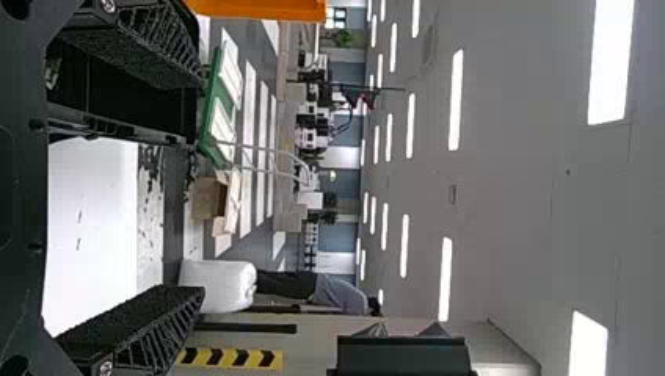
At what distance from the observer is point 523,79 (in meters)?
2.975

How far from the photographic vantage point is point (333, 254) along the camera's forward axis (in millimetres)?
12916

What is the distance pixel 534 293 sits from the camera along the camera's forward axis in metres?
2.643

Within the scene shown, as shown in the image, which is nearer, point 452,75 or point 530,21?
point 530,21

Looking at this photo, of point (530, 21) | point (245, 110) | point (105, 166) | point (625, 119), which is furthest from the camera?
point (245, 110)

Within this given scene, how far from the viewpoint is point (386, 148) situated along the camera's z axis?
371.37 inches

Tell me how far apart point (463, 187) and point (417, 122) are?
2.596 meters

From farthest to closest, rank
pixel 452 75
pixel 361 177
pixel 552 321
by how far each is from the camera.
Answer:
pixel 361 177
pixel 452 75
pixel 552 321

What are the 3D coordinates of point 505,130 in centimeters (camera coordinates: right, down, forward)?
(164.8, -53.1, 322.3)

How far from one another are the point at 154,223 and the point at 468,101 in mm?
3680

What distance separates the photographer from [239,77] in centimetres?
319.1

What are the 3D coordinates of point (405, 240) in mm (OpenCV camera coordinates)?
(1488, 1108, 6965)

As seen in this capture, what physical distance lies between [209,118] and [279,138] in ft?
15.571

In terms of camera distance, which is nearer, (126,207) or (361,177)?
(126,207)

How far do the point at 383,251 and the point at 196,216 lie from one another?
699.1 cm

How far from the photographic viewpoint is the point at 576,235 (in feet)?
7.281

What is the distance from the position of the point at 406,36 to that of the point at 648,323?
717.4 centimetres

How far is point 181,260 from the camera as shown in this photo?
2.558 m

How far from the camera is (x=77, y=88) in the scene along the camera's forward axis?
447 millimetres

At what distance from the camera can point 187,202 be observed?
2647mm

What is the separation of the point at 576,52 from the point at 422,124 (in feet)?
12.512

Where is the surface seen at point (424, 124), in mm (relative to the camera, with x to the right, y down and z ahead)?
(1628, -1105, 6049)

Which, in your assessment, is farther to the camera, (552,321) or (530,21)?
(530,21)
